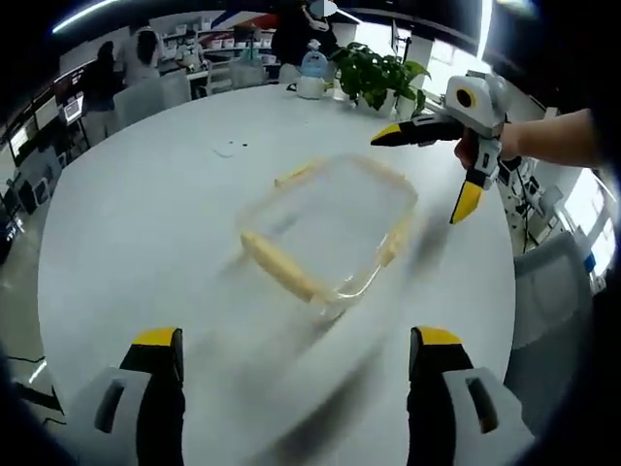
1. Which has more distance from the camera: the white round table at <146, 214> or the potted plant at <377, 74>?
The potted plant
